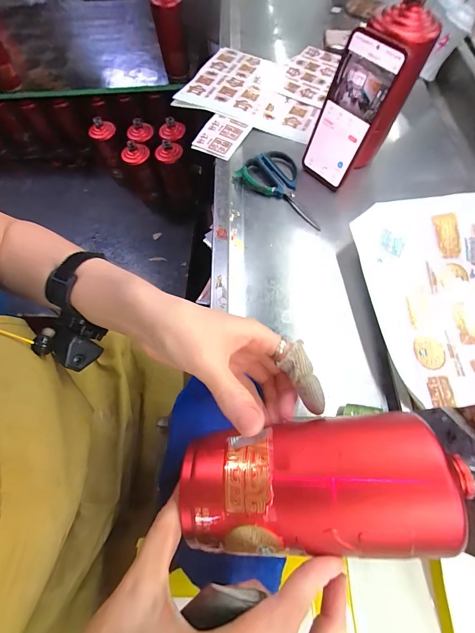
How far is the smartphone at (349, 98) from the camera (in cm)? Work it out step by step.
Opposite edges: (386, 40), (319, 181)
True span across the view ≈ 21.3 cm
Span in the image = √((386 − 319)² + (181 − 40)²) = 156 px
Focal length ≈ 280 px
Depth = focal length × true span ÷ span in the image = 280 × 21.3 ÷ 156 = 38.2 cm
